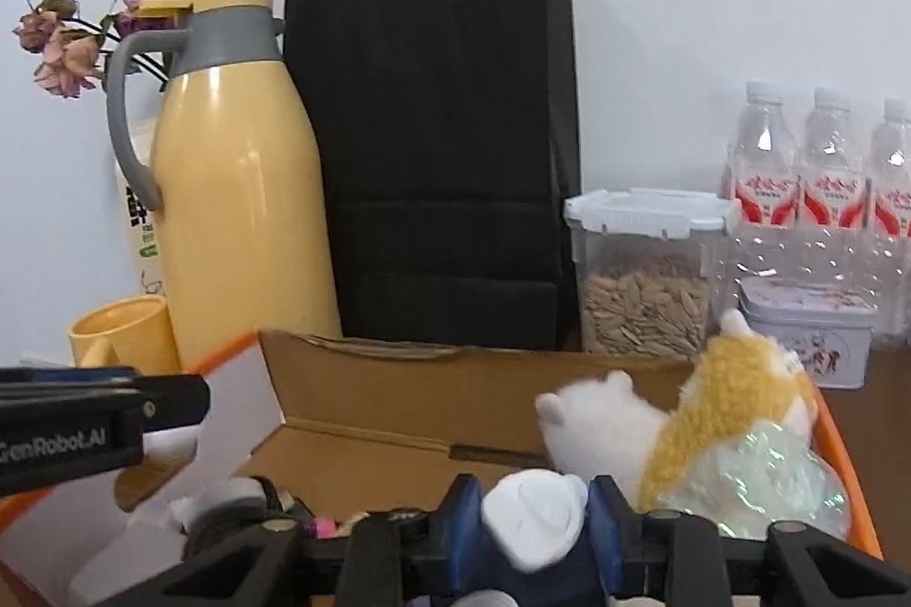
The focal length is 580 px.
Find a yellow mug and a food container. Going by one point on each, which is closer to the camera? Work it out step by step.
Yellow mug: pixel (126, 332), depth: about 35.7 cm
Food container: pixel (648, 251), depth: about 40.1 cm
Compare the depths: 35.7 < 40.1
Answer: yellow mug
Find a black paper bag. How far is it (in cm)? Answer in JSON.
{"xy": [437, 80], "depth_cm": 41.4}
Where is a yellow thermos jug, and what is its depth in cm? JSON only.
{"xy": [230, 185], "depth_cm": 34.0}
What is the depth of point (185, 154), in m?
0.32
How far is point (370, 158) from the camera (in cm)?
45.7
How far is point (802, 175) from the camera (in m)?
0.44
